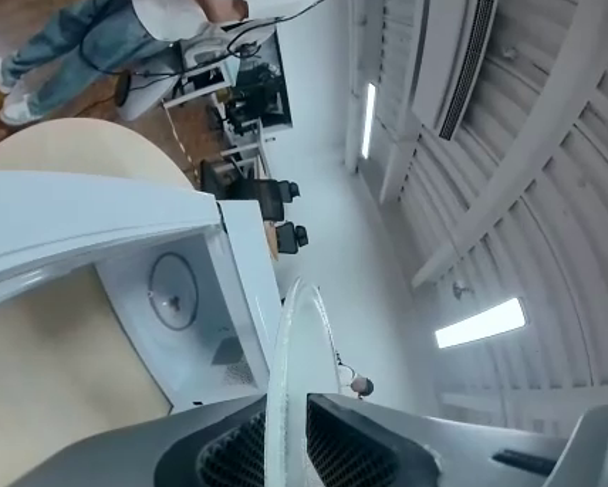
Query: The spot at x=473, y=388 or the spot at x=341, y=217: which one is nearer the camera?
Result: The spot at x=473, y=388.
Query: Work out how far the spot at x=318, y=159 is from the camera's viewpoint.
Result: Roughly 481 cm.
Query: Which has the larger depth value, the spot at x=354, y=208 or the spot at x=371, y=334?
Result: The spot at x=354, y=208.
Query: If you stretched a string from the spot at x=353, y=95 straight to the spot at x=354, y=208, how long would it be?
Result: Roughly 197 cm.
Query: Judge whether the spot at x=345, y=270 lies more than 700 cm away from the camera.
Result: No.
Query: Quick one: depth of the spot at x=353, y=95?
Result: Roughly 344 cm.
